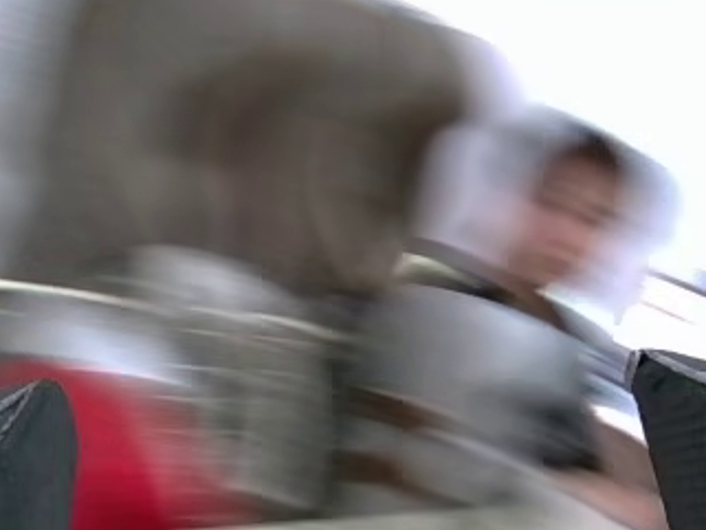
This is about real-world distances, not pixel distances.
Query: Quick check: how far is the spot at (x=429, y=476) from the spot at (x=539, y=339)? Reply in plain English.
Result: Estimated: 63 millimetres.
Query: Give an estimate of the distance between the spot at (x=5, y=5) and the spot at (x=192, y=289). Reply in plain English.
Result: They're about 95 millimetres apart.
Query: What is the depth value of the spot at (x=331, y=225)? Reply in plain English.
Result: Close to 310 millimetres.
Query: What's the depth to the spot at (x=539, y=339)? Reply in plain English.
Result: About 316 millimetres from the camera.
Query: Give me the depth of the spot at (x=5, y=5). Reply in plain English.
Result: 226 millimetres.
